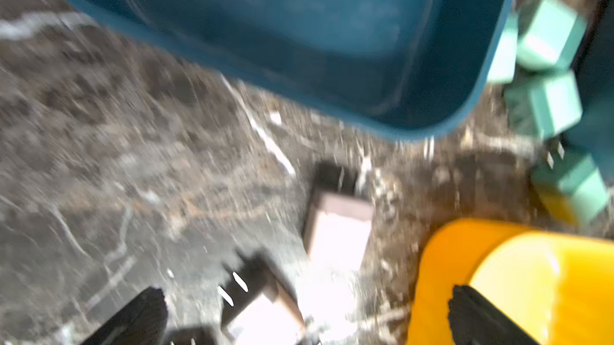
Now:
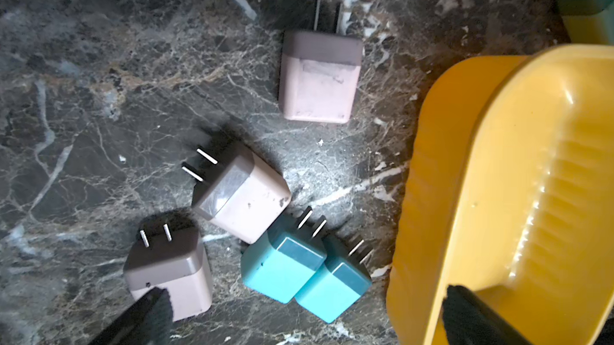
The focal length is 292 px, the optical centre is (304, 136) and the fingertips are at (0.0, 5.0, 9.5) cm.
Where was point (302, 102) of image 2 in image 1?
[323, 245]
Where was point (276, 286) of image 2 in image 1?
out of view
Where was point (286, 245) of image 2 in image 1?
out of view
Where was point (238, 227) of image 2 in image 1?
out of view
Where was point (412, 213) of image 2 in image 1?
out of view
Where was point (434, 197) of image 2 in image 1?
out of view
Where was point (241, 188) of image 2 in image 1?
[264, 316]
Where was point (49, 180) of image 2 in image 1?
[107, 284]
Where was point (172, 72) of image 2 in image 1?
[225, 207]
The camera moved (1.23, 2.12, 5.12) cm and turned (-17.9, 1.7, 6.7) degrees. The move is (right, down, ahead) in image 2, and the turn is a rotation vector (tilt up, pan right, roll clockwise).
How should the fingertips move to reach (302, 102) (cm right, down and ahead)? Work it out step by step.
Match in image 1: (323, 245)
Lens distortion: small, but non-square pixels can throw off triangulation
Depth ≈ 15.6 cm
Right of the camera = (x - centre x) * depth / focal length = (302 - 304) * 15.6 / 292 = -0.1 cm
Down from the camera = (y - centre y) * depth / focal length = (102 - 136) * 15.6 / 292 = -1.8 cm
From the fingertips = (right, down, depth) - fingertips = (-0.1, -1.8, 15.6) - (0.0, 5.0, 9.5) = (-0.1, -6.8, 6.1) cm
Between the fingers? no
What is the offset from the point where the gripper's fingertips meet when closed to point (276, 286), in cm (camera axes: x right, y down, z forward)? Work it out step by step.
Match in image 1: out of view, so can't triangulate
Depth ≈ 18.9 cm
Right of the camera ≈ -1.8 cm
Down from the camera ≈ 9.1 cm
From the fingertips = (right, down, depth) - fingertips = (-1.8, 9.1, 18.9) - (0.0, 5.0, 9.5) = (-1.8, 4.1, 9.4) cm
Between the fingers? no
